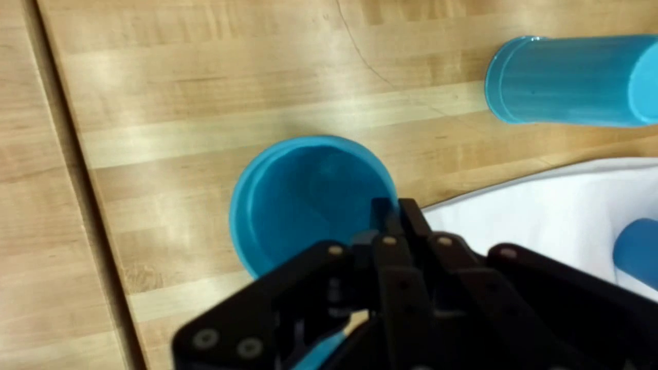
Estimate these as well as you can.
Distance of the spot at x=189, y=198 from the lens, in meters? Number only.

0.293

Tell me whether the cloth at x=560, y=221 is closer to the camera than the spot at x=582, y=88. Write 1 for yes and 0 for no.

0

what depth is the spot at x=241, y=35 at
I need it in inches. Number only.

10.8

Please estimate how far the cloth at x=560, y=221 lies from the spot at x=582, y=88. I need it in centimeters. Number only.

17.9

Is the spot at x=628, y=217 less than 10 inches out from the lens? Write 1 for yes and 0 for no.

0

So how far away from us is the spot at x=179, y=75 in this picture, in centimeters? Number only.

27.1

